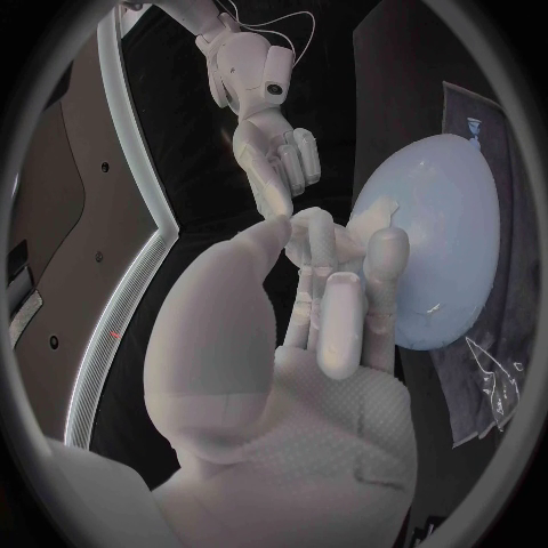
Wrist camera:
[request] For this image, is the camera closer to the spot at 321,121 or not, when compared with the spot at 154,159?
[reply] Yes.
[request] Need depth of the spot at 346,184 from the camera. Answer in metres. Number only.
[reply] 0.895
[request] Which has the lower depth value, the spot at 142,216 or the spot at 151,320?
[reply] spot at 151,320
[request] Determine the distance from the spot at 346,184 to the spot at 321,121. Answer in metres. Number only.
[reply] 0.361
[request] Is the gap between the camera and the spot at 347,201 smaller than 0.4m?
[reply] No.
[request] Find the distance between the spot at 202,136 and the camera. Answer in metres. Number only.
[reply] 0.886
